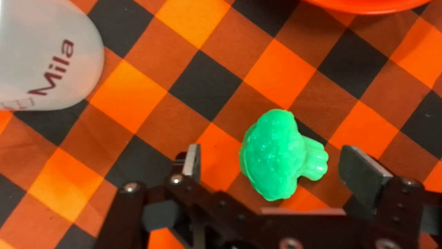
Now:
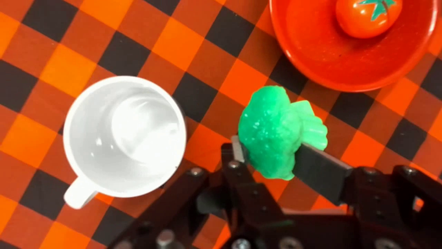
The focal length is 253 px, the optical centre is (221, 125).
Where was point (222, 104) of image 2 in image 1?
[163, 37]
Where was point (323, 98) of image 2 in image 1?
[311, 47]
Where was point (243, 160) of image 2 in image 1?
on the gripper
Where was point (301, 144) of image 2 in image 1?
moved
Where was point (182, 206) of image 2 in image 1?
on the gripper
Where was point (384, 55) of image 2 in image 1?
out of view
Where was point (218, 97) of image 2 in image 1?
[158, 26]
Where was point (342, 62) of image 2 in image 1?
out of view
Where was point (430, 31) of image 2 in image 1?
out of view
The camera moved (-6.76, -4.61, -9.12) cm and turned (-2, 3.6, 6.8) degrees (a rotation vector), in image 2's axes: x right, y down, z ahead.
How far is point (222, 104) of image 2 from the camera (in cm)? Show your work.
Match in image 1: (163, 37)
Lens distortion: small
Corrected for the turn = (163, 37) rotated by (2, -3.6, -6.8) degrees = (134, 34)
Parallax in x = 134 - 222 = -88 px
Pixels from centre = 134 - 221 = -87 px
Depth = (focal length * move right - pixels from centre * move ahead) / parallax = (253 * (-6.76) - (-87) * (-9.12)) / (-88) = (-1710.28 - 793.44) / (-88) = -2503.72 / (-88) = 28.5 cm
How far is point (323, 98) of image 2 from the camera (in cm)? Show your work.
Match in image 1: (311, 47)
Lens distortion: small
Corrected for the turn = (311, 47) rotated by (2, -3.6, -6.8) degrees = (284, 30)
Parallax in y = 30 - 98 = -68 px
Pixels from centre = 30 - 125 = -95 px
Depth = (focal length * move down - pixels from centre * move ahead) / parallax = (253 * (-4.61) - (-95) * (-9.12)) / (-68) = (-1166.33 - 866.4) / (-68) = -2032.73 / (-68) = 29.9 cm
